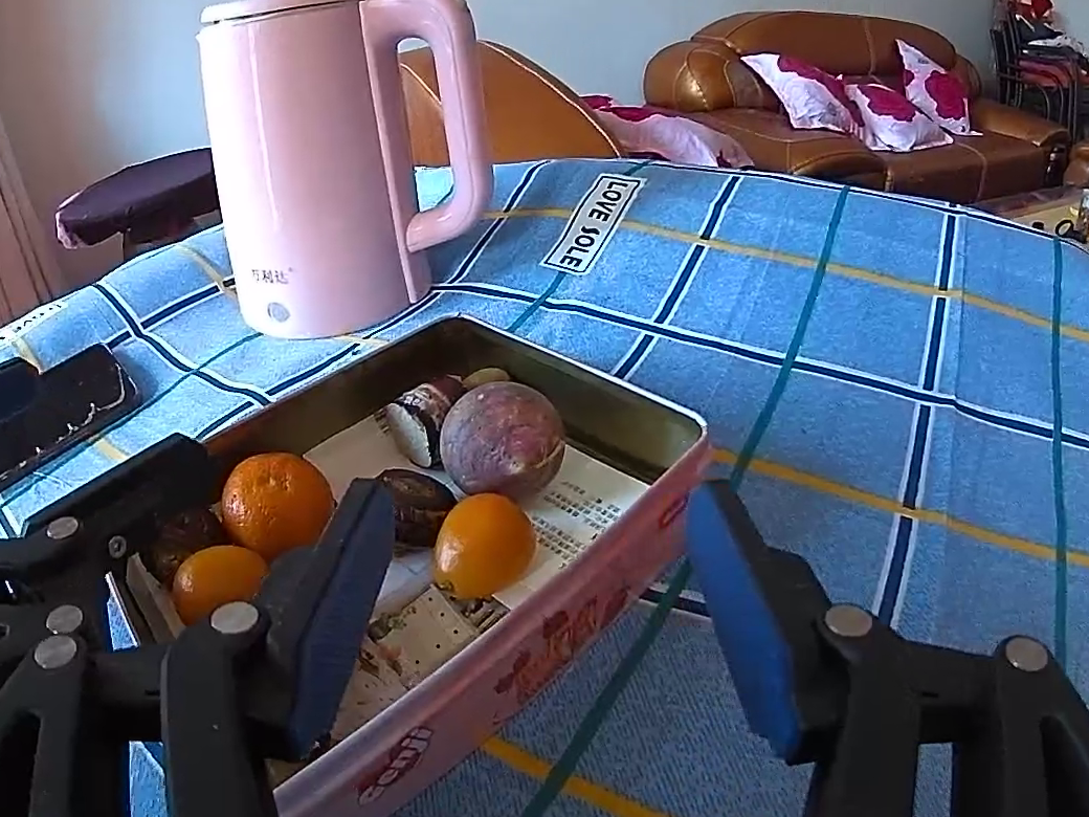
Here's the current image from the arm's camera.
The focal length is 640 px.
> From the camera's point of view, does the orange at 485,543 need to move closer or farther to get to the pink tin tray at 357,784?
closer
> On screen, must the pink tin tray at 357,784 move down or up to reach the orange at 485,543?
up
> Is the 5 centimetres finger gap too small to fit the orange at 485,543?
no
